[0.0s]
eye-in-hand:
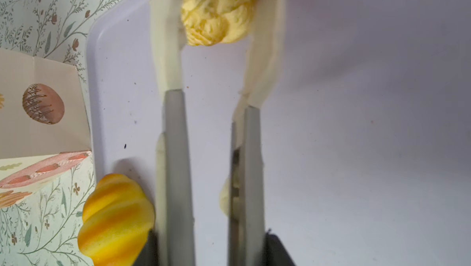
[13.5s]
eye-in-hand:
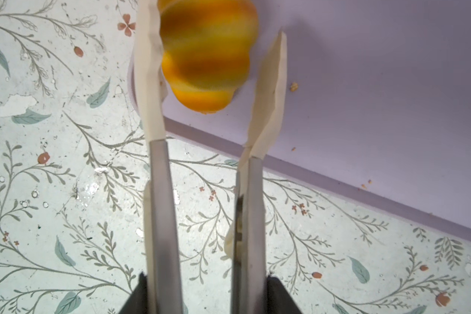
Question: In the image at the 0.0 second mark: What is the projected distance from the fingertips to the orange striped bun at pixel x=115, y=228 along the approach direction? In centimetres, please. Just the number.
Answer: 8.9

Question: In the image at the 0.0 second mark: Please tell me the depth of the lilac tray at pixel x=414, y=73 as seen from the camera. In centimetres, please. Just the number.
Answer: 14.6

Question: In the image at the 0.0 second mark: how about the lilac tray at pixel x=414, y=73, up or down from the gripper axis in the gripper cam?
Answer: up

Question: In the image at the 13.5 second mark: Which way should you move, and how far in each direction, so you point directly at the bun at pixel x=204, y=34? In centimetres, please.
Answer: left: 0.1 / up: 7.8

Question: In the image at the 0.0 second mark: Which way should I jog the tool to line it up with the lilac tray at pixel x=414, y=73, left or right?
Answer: right

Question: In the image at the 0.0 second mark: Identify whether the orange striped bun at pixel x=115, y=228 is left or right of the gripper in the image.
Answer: left

